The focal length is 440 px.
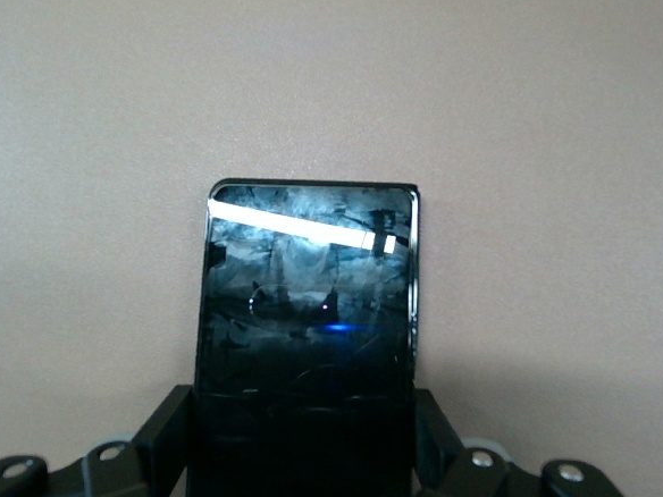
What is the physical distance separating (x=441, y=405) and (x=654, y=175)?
4.40 inches

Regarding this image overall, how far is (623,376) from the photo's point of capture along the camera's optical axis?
148 mm

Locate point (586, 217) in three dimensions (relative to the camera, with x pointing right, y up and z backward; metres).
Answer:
(0.091, 0.011, -0.154)

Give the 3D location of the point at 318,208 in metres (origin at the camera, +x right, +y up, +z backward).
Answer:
(-0.005, 0.014, -0.153)

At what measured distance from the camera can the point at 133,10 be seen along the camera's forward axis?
0.173m

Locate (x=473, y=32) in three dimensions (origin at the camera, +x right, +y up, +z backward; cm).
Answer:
(5.4, 8.2, -16.4)

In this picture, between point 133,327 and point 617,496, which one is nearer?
point 617,496

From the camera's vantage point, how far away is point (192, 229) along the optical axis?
0.163 meters

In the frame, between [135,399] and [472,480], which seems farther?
[135,399]

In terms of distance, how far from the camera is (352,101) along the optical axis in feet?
0.538

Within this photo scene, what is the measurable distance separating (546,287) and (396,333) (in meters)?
0.056

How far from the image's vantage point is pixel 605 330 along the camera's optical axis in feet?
0.491

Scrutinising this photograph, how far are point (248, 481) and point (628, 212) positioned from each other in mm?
160

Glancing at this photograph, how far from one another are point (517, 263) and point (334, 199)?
0.224 ft

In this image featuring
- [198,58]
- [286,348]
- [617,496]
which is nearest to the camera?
[617,496]

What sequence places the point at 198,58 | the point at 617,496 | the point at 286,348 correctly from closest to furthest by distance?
the point at 617,496
the point at 286,348
the point at 198,58

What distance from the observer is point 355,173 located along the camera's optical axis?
0.161 metres

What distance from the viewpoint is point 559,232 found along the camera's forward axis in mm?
154

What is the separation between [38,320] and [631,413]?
0.212 metres

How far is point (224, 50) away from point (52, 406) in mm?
147

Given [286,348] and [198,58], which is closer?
[286,348]

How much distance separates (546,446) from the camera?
0.482 ft

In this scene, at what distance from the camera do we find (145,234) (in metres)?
0.163
